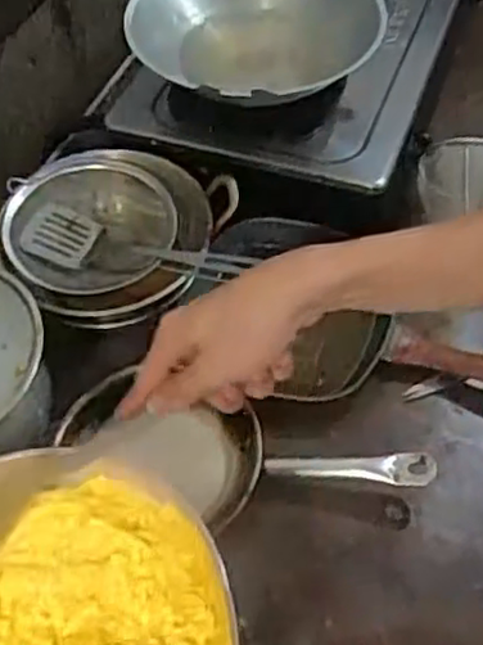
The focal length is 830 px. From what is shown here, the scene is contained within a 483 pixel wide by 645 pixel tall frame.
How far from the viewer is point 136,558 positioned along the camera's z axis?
2.195 feet

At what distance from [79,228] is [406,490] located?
484 mm

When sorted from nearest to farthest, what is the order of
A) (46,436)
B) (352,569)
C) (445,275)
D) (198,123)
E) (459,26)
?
(445,275) → (352,569) → (46,436) → (198,123) → (459,26)

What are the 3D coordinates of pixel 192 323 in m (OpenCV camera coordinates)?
(-0.030, 0.000, 0.512)

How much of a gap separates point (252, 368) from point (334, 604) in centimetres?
39.3

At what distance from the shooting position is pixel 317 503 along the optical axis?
2.769 feet

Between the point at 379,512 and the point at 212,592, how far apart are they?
25.3cm

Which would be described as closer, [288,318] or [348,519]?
[288,318]

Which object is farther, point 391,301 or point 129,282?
point 129,282

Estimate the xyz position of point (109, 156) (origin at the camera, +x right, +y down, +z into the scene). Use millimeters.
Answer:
(-161, -205, 1011)

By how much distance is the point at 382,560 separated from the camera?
32.35 inches

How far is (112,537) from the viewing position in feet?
2.225

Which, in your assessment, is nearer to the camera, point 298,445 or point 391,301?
point 391,301

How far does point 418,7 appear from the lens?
115.7 cm

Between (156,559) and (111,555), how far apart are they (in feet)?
0.116

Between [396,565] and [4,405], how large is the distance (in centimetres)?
40.5

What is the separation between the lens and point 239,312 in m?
0.494

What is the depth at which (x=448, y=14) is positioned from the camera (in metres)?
1.166

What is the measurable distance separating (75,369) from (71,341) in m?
0.033

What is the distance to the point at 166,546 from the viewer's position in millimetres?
673

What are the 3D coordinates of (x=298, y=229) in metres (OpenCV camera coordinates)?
(0.074, -0.120, 1.047)

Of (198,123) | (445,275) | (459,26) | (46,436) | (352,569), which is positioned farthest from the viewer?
(459,26)

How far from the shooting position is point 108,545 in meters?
0.676
